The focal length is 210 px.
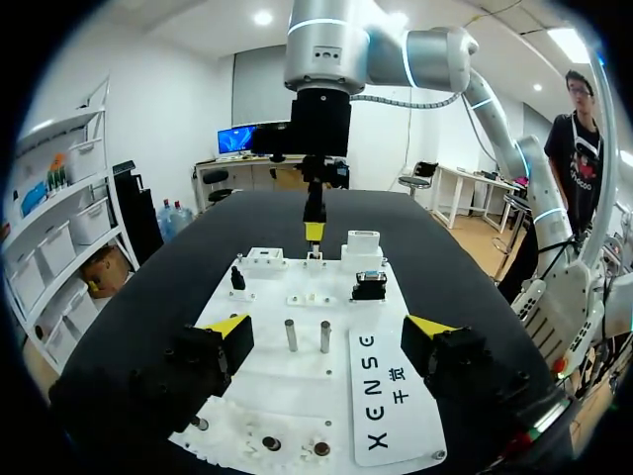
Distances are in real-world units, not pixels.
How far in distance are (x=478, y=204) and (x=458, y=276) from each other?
345.9 cm

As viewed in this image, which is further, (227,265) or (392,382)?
(227,265)

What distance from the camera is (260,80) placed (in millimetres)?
2382

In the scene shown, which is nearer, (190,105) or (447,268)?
(447,268)

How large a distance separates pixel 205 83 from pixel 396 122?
271.0cm

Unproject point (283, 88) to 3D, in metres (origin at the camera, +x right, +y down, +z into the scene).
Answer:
(-0.637, -2.275, 2.441)

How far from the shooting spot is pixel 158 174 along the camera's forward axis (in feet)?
5.137

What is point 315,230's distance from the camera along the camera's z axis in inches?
9.48

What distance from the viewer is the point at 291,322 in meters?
0.162

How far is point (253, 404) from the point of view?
4.92 inches

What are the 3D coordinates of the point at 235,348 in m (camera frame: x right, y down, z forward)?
(-0.043, 0.051, 0.083)

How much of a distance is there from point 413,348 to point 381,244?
12.39 inches

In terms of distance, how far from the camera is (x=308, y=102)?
0.600 feet

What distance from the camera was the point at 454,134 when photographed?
2.100 m

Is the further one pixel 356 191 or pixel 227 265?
pixel 356 191

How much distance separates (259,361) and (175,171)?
2.511 m

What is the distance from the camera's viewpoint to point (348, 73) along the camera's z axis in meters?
0.159
